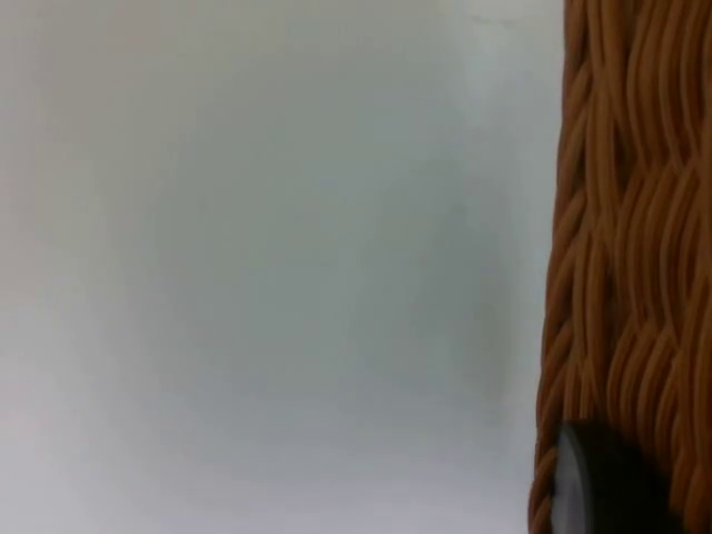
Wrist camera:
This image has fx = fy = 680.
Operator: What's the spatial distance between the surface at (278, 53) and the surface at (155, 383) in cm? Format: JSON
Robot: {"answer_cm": 19}
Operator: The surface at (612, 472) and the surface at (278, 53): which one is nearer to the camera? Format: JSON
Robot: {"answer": "surface at (612, 472)"}
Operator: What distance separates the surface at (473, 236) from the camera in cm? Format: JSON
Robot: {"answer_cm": 41}
